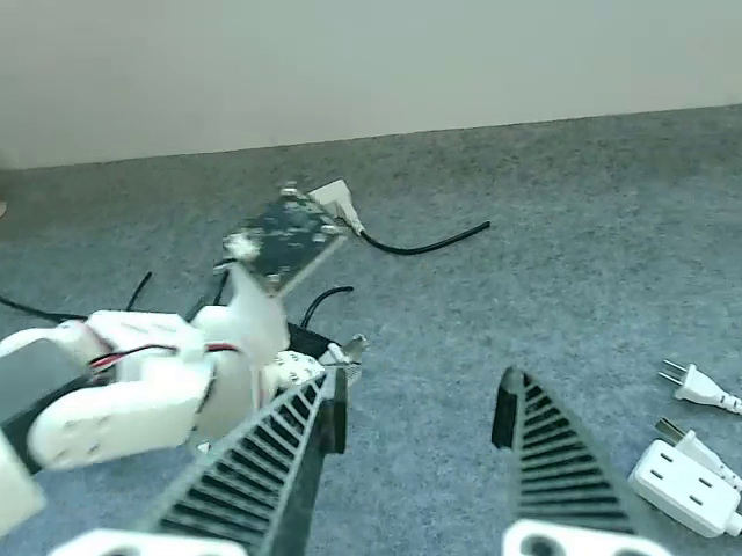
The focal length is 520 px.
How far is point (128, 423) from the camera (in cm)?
18.3
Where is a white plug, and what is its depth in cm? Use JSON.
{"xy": [666, 477], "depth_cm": 28.8}
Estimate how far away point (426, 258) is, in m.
0.440
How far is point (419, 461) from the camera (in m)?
0.338
